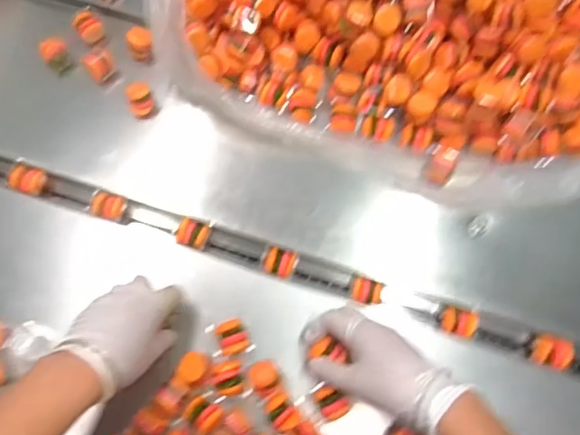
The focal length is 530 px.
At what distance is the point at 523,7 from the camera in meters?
0.58

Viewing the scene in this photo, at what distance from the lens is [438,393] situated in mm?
440

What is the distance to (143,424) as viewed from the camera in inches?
19.49

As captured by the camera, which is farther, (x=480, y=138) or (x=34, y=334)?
(x=480, y=138)

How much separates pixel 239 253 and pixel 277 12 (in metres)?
0.28

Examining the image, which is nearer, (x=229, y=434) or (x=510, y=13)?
(x=229, y=434)

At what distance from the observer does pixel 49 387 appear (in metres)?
0.41

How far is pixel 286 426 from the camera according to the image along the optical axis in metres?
0.50

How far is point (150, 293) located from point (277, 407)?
0.544 ft

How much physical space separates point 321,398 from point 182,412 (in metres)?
0.14

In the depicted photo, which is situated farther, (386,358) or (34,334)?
(34,334)

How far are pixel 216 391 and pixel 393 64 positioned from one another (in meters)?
0.41

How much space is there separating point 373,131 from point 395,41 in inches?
4.06

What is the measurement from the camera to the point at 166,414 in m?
0.50

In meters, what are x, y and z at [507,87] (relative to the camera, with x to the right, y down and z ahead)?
(0.248, -0.149, 0.603)

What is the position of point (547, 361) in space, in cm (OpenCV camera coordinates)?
(27.2, 15.2, 55.8)

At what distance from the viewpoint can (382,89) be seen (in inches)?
24.33

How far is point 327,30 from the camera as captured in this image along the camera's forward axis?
2.062 ft

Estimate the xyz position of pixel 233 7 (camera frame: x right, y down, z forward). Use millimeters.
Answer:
(-65, -241, 603)

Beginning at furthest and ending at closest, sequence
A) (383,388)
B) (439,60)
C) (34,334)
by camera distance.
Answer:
(439,60), (34,334), (383,388)

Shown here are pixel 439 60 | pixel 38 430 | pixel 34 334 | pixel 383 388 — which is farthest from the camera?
pixel 439 60

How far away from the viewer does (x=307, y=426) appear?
0.50 meters

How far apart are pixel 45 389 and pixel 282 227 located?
29.4 centimetres
